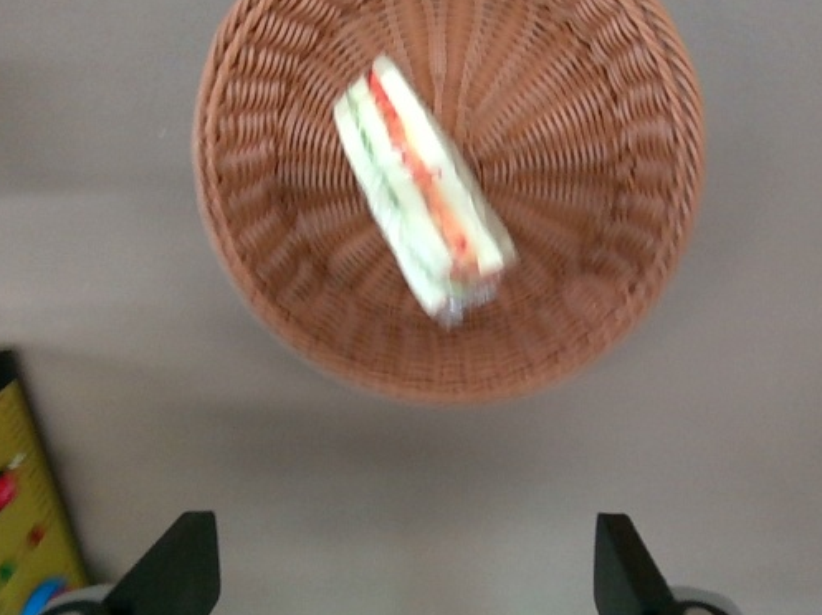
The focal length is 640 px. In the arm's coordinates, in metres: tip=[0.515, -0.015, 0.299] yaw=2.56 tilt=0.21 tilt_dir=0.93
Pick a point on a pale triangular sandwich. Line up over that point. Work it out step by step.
Pale triangular sandwich: pixel (422, 190)
Where the gripper would land: (436, 290)
Gap right in the picture ≈ -0.007 m
Gap up in the picture ≈ 0.046 m
Picture right, in the arm's axes = (cos(yaw), sin(yaw)) = (cos(2.56), sin(2.56)) = (-0.836, 0.549)
Picture up, in the arm's axes = (-sin(yaw), cos(yaw)) = (-0.549, -0.836)
Move = gap right * picture right + gap up * picture up = -0.007 * (-0.836, 0.549) + 0.046 * (-0.549, -0.836) = (-0.019, -0.042) m
Target = tip + move = (0.515, -0.015) + (-0.019, -0.042) = (0.496, -0.057) m
Distance to move = sqrt((-0.019)^2 + (-0.042)^2) = 0.046 m
Lined up to begin with (within 0.02 m)? 0.046 >= 0.02, so no
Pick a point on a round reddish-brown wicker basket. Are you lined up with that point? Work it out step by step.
Round reddish-brown wicker basket: pixel (621, 266)
Where the gripper would land: (436, 290)
Gap right in the picture ≈ 0.114 m
Gap up in the picture ≈ -0.015 m, after correcting for the viewing angle (in raw pixels, the point is above the landing spot)
Picture right, in the arm's axes = (cos(yaw), sin(yaw)) = (cos(2.56), sin(2.56)) = (-0.836, 0.549)
Picture up, in the arm's axes = (-sin(yaw), cos(yaw)) = (-0.549, -0.836)
Move = gap right * picture right + gap up * picture up = 0.114 * (-0.836, 0.549) + (-0.015) * (-0.549, -0.836) = (-0.087, 0.075) m
Target = tip + move = (0.515, -0.015) + (-0.087, 0.075) = (0.428, 0.060) m
Distance to move = sqrt((-0.087)^2 + 0.075^2) = 0.115 m
Lined up (within 0.02 m)? 0.115 >= 0.02, so no
